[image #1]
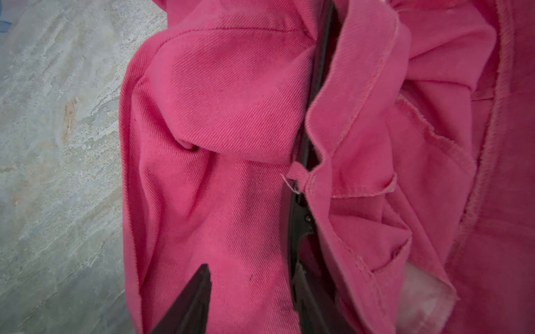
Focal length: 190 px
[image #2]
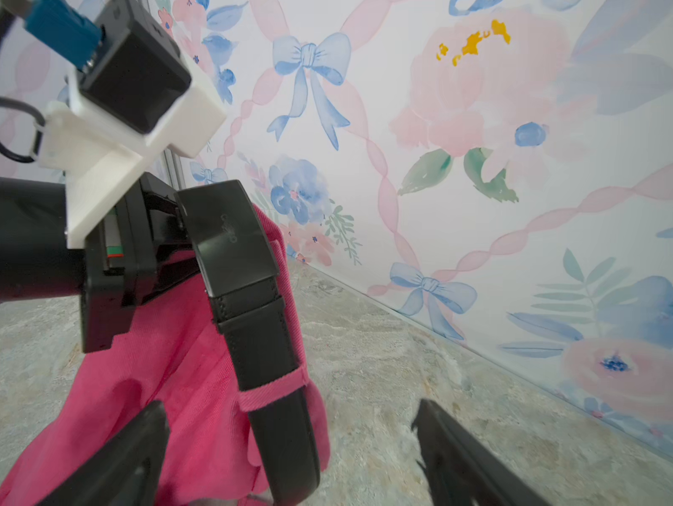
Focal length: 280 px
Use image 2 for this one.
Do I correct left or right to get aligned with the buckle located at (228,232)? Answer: left
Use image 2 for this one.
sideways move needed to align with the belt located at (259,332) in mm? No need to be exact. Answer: 21 to the left
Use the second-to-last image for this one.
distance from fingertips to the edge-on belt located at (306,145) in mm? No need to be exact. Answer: 65
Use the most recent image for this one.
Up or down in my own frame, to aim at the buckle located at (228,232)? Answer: up
